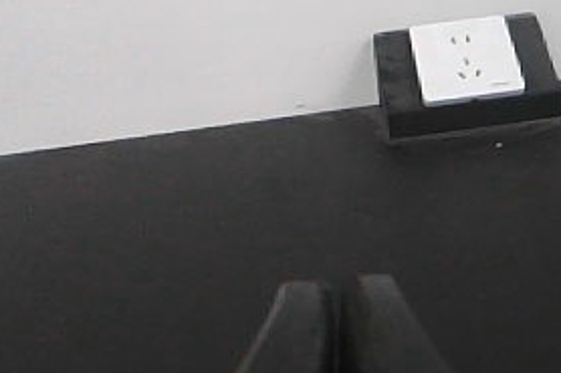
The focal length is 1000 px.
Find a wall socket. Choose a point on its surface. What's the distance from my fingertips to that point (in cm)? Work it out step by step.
Where the fingertips would meet: at (338, 346), depth ≈ 12.0 cm
Wall socket: at (467, 61), depth ≈ 84.3 cm
Forward = object depth - fingertip depth = 84.3 - 12.0 = 72.3 cm
Right of the fingertips ≈ 11.0 cm
Down from the fingertips ≈ -6.0 cm
Total distance = sqrt(forward^2 + right^2 + down^2) = sqrt(72.3^2 + 11.0^2 + (-6.0)^2) = 73.4 cm
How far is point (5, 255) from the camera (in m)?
0.696
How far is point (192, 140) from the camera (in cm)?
86.6
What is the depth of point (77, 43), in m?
0.868
